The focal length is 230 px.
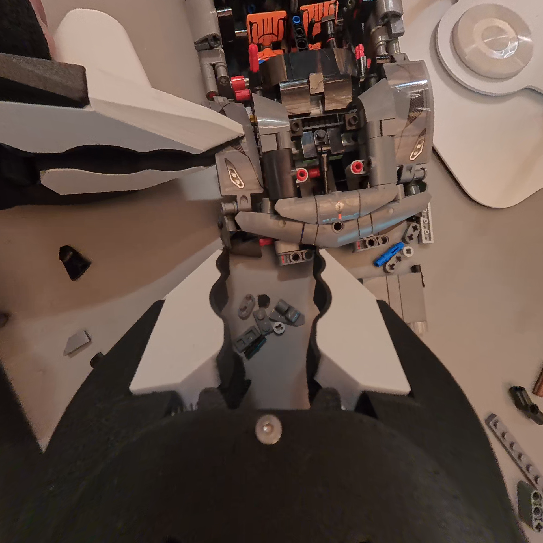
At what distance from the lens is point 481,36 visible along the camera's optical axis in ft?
0.57

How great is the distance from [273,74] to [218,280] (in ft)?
0.39

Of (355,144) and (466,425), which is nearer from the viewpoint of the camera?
(466,425)

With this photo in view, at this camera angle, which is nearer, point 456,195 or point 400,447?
point 400,447

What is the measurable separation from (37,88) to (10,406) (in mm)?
169

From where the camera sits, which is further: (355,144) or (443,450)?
(355,144)

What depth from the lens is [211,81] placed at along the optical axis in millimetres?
132

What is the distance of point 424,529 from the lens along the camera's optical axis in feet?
0.12

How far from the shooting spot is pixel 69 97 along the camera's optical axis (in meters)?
0.07

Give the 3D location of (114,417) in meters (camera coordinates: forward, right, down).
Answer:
(0.055, -0.038, 0.035)

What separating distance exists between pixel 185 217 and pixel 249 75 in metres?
0.09

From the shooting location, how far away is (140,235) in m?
0.15

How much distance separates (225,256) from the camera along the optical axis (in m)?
0.12

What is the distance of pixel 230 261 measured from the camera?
15.5 cm

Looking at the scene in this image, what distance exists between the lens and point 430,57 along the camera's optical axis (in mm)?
178

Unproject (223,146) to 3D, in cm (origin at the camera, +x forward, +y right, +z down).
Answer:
(11.9, -2.5, -6.6)

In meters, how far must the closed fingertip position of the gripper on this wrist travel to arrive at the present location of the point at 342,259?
0.05

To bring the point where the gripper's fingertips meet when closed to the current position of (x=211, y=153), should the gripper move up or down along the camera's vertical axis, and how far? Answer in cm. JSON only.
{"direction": "up", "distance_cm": 4.7}

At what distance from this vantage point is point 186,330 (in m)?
0.08

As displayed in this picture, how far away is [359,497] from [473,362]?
16.8 cm

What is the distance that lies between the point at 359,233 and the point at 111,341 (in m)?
0.17

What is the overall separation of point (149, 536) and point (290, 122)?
0.505ft

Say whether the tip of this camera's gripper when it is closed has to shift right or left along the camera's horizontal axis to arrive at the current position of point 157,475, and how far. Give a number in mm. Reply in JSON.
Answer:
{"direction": "left", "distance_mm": 22}

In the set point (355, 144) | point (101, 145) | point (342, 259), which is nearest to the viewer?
point (101, 145)

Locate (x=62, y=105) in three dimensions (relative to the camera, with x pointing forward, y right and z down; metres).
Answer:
(0.076, -0.070, -0.056)

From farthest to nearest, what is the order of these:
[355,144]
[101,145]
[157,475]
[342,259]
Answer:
1. [342,259]
2. [355,144]
3. [101,145]
4. [157,475]

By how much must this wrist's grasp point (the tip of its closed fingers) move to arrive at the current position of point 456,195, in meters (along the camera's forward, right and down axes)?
(0.017, 0.137, -0.042)
